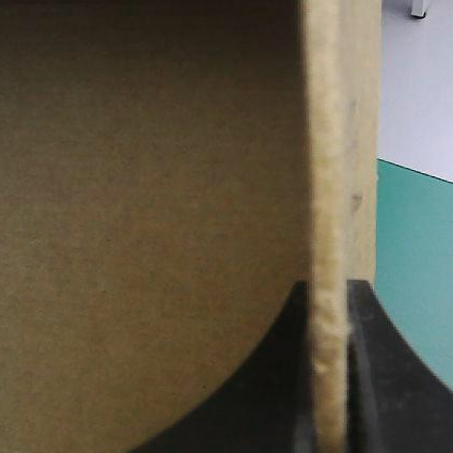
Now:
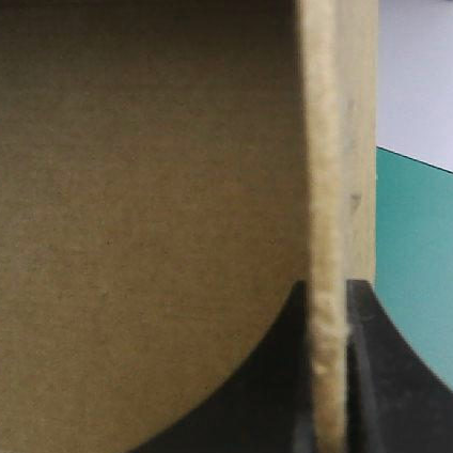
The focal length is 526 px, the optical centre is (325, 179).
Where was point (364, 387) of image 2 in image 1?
on the gripper
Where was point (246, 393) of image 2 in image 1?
on the gripper
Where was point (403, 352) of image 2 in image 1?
on the gripper
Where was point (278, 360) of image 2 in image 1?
on the gripper
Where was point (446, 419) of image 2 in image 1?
on the gripper
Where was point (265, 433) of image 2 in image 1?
on the gripper
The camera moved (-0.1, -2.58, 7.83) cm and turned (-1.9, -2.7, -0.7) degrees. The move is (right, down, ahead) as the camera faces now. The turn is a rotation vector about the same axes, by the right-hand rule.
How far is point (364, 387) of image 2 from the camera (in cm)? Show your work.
Same point in image 1: it moves with the camera, so can't triangulate
Depth by eye ≈ 7.7 cm
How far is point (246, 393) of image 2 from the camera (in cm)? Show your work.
Same point in image 1: it moves with the camera, so can't triangulate
Depth by eye ≈ 7.4 cm
